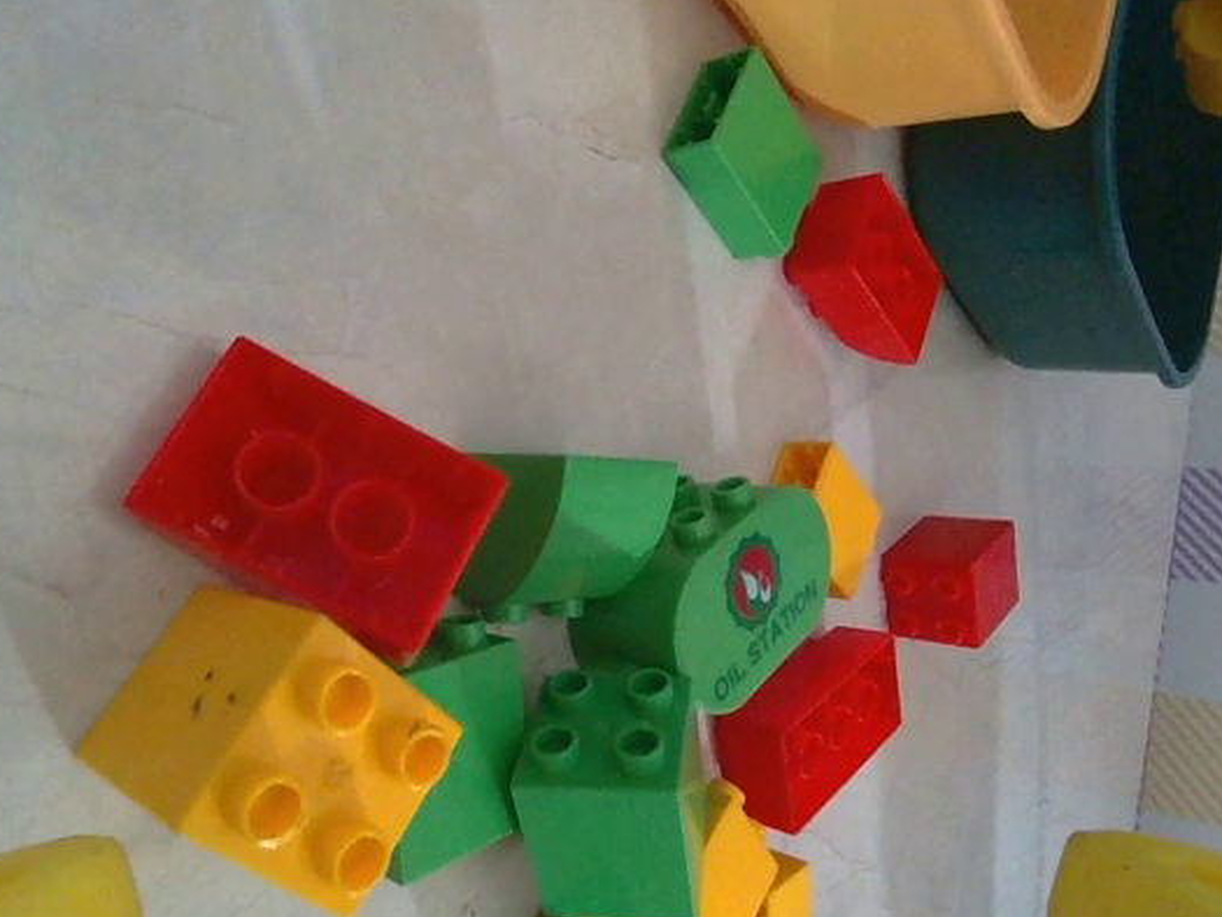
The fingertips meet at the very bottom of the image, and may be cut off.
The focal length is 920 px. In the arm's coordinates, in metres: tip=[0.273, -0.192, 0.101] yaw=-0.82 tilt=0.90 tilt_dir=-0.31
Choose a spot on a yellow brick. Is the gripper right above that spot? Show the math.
Yellow brick: at (273, 743)
Going straight down, the gripper lands at: (341, 787)
Offset right in the image ≈ -0.010 m
Offset up in the image ≈ 0.008 m
Image right, in the arm's axes = (cos(yaw), sin(yaw)) = (cos(-0.82), sin(-0.82)) = (0.682, -0.731)
Image up, in the arm's axes = (-sin(yaw), cos(yaw)) = (0.731, 0.682)
Move = offset right × image right + offset up × image up = -0.010 × (0.682, -0.731) + 0.008 × (0.731, 0.682) = (-0.001, 0.013) m
Goal = tip + move = (0.273, -0.192) + (-0.001, 0.013) = (0.272, -0.179) m
Distance to move = √((-0.001)² + 0.013²) = 0.013 m
Lined up (within 0.02 m)? 0.013 < 0.02, so yes
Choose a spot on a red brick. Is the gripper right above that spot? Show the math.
Red brick: at (313, 492)
Going straight down, the gripper lands at: (341, 787)
Offset right in the image ≈ 0.007 m, after correcting for the viewing angle (in raw pixels, the point is left of the landing spot)
Offset up in the image ≈ 0.040 m
Image right, in the arm's axes = (cos(yaw), sin(yaw)) = (cos(-0.82), sin(-0.82)) = (0.682, -0.731)
Image up, in the arm's axes = (-sin(yaw), cos(yaw)) = (0.731, 0.682)
Move = offset right × image right + offset up × image up = 0.007 × (0.682, -0.731) + 0.040 × (0.731, 0.682) = (0.034, 0.022) m
Goal = tip + move = (0.273, -0.192) + (0.034, 0.022) = (0.307, -0.170) m
Distance to move = √(0.034² + 0.022²) = 0.040 m
Lined up (within 0.02 m)? 0.040 ≥ 0.02, so no
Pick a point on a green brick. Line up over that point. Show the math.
Green brick: at (608, 792)
Going straight down, the gripper lands at: (341, 787)
Offset right in the image ≈ 0.054 m
Offset up in the image ≈ -0.014 m
Image right, in the arm's axes = (cos(yaw), sin(yaw)) = (cos(-0.82), sin(-0.82)) = (0.682, -0.731)
Image up, in the arm's axes = (-sin(yaw), cos(yaw)) = (0.731, 0.682)
Move = offset right × image right + offset up × image up = 0.054 × (0.682, -0.731) + (-0.014) × (0.731, 0.682) = (0.027, -0.049) m
Goal = tip + move = (0.273, -0.192) + (0.027, -0.049) = (0.300, -0.241) m
Distance to move = √(0.027² + (-0.049)²) = 0.056 m
Already lined up (within 0.02 m)? 0.056 ≥ 0.02, so no
